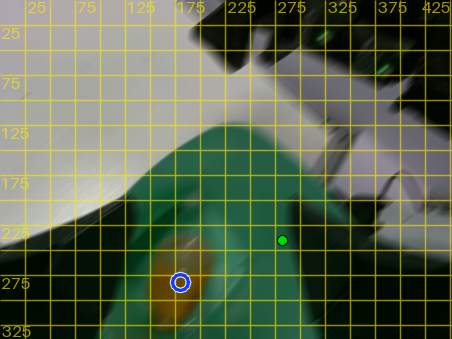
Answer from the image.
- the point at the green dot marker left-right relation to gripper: right
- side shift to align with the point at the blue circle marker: left: 1.7 in
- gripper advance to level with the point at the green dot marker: 3.0 in
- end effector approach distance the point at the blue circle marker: 1.0 in
